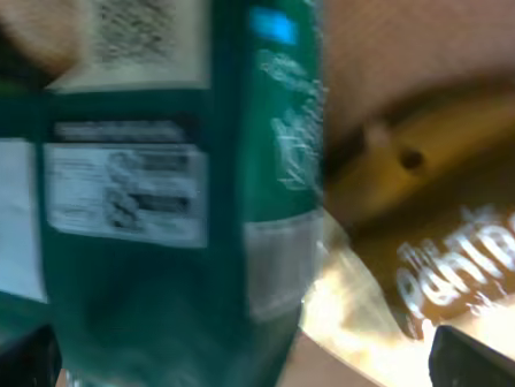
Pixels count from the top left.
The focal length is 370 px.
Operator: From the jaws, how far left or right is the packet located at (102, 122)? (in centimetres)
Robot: left: 3.3 cm
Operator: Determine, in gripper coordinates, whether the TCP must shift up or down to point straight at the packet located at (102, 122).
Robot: up
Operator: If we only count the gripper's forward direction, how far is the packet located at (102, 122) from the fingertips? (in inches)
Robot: 0.5 in
